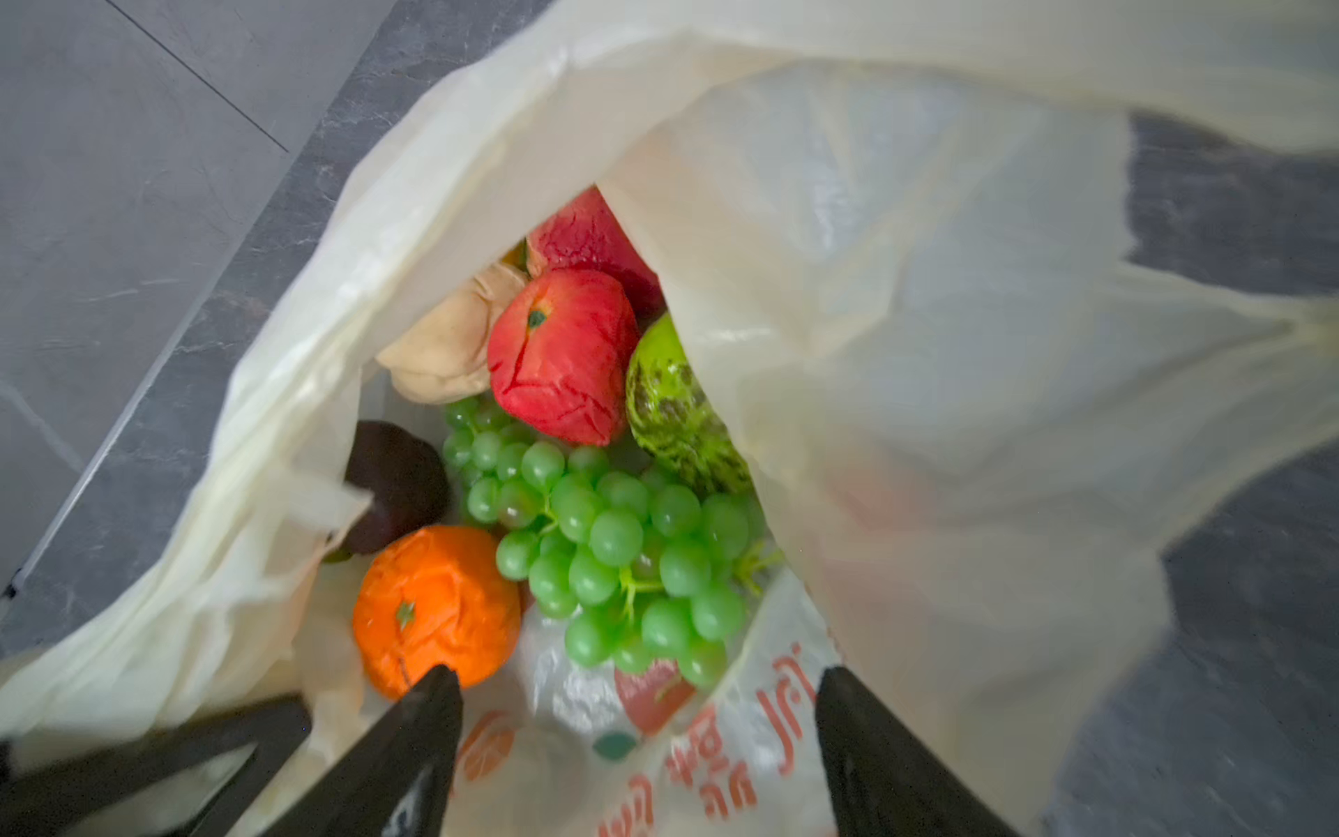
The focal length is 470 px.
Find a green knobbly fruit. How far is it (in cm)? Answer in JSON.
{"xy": [674, 413], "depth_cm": 17.1}
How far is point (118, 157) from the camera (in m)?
0.326
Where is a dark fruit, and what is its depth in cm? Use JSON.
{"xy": [395, 485], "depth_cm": 22.7}
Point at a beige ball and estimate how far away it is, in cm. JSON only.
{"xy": [449, 354], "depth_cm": 20.6}
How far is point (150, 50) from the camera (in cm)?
31.5
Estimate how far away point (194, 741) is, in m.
0.138
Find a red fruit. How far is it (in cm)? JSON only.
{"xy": [561, 363], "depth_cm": 17.9}
